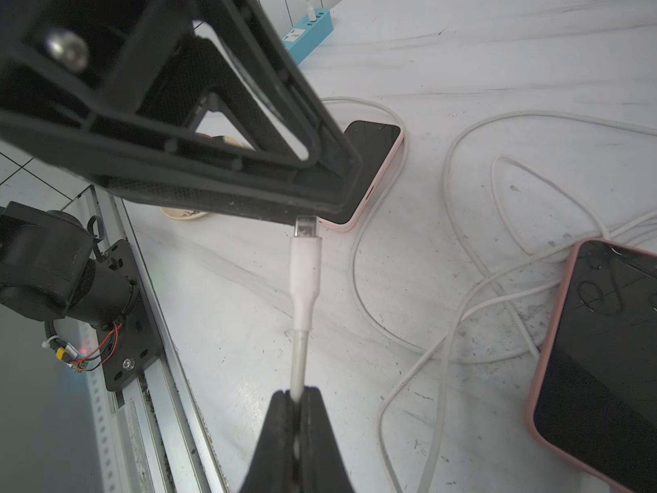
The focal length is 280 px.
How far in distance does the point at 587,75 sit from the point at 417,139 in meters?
0.181

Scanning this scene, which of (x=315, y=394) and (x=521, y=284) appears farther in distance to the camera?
(x=521, y=284)

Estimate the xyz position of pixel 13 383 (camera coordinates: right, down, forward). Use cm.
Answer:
(-41.3, 16.8, 31.3)

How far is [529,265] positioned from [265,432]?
0.263m

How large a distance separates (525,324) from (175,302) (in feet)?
1.150

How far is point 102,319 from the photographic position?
0.291m

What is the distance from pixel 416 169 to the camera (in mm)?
328

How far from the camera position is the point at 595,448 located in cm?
18.7

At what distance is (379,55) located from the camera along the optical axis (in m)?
0.452

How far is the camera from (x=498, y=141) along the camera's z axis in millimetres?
321

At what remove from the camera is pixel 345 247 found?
0.301m

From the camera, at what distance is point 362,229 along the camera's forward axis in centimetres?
30.5

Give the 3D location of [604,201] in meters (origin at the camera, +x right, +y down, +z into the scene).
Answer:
(0.235, -0.036, 0.268)

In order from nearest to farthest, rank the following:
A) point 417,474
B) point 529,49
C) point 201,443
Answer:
point 417,474 → point 201,443 → point 529,49

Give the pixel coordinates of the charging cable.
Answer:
(299, 362)

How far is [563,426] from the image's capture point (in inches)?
7.61

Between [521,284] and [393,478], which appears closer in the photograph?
[393,478]

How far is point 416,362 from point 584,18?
44.7 cm
